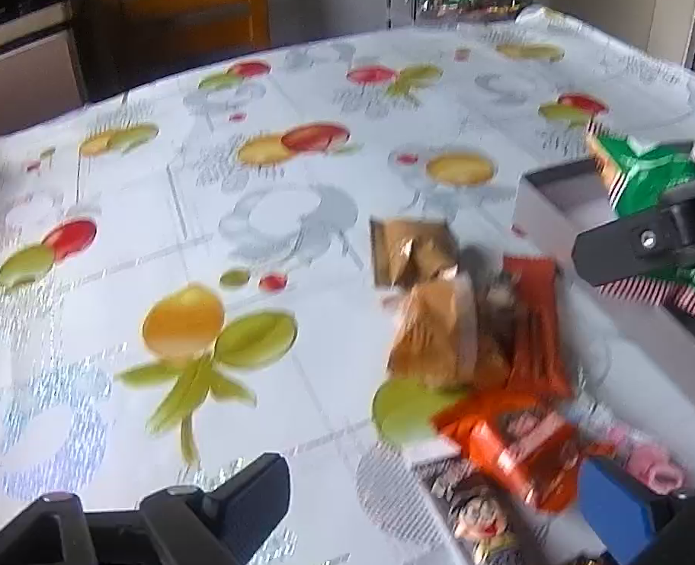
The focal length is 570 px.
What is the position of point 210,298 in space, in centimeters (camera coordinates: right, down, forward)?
(-8.5, 0.9, 34.6)

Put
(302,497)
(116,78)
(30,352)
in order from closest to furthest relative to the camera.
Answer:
1. (302,497)
2. (30,352)
3. (116,78)

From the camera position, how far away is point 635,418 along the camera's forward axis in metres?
0.253

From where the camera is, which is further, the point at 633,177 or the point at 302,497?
the point at 633,177

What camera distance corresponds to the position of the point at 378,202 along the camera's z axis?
411mm

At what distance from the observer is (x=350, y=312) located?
328mm

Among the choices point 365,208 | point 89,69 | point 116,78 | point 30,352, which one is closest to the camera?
point 30,352

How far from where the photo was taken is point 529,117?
0.512 metres

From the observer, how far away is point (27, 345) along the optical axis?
0.326 m

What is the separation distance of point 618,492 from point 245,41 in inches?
56.75

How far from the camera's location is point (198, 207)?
0.425 metres

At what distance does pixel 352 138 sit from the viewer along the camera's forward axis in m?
0.493

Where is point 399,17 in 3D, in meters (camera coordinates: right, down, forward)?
(0.126, -0.752, 1.476)

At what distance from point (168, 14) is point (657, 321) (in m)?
1.345

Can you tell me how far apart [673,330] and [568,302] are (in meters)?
0.077

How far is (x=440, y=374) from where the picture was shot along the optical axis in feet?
0.824

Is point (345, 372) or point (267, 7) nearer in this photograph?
point (345, 372)

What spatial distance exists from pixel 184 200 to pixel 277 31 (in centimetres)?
120.1

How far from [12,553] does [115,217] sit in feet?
1.276

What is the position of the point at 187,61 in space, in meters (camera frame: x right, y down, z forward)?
(-0.416, -0.559, 1.324)

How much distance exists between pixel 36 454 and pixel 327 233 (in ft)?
0.767

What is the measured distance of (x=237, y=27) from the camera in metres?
1.316

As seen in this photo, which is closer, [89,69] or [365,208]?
[365,208]
